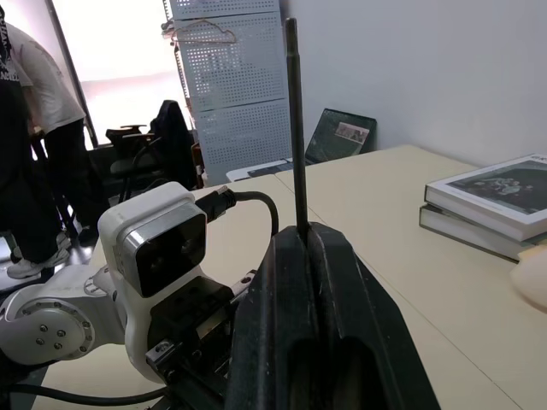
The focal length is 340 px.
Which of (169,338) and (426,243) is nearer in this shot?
(169,338)

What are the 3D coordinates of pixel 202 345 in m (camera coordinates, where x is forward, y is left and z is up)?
(0.168, 0.034, -0.070)

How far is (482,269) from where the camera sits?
0.409 meters

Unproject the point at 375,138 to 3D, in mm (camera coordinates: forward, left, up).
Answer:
(1012, -319, 202)

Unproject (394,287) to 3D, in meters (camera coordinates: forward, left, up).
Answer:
(0.399, -0.148, -0.097)

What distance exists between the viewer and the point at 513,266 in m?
0.408

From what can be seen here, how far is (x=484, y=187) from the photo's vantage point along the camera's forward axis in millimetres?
471

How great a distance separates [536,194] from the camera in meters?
0.437

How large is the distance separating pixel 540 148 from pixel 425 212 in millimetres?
285

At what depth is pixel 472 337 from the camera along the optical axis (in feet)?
1.052

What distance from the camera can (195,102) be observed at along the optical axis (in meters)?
1.434

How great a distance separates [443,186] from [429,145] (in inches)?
15.03

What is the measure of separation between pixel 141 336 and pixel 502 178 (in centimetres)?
52.9

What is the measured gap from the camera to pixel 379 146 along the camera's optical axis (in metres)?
0.999

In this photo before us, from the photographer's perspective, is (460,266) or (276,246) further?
(460,266)

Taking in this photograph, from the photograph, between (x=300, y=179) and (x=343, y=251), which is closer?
(x=343, y=251)

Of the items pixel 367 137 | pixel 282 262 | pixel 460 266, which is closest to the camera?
pixel 282 262

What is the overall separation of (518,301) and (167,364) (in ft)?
1.226

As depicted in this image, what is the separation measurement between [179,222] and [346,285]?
10.6 cm

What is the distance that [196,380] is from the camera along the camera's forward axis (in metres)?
0.155

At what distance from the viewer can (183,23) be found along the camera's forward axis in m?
1.298

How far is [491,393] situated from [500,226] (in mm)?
216

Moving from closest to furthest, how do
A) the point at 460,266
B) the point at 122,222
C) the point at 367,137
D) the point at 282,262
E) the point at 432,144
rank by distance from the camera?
the point at 282,262
the point at 122,222
the point at 460,266
the point at 432,144
the point at 367,137
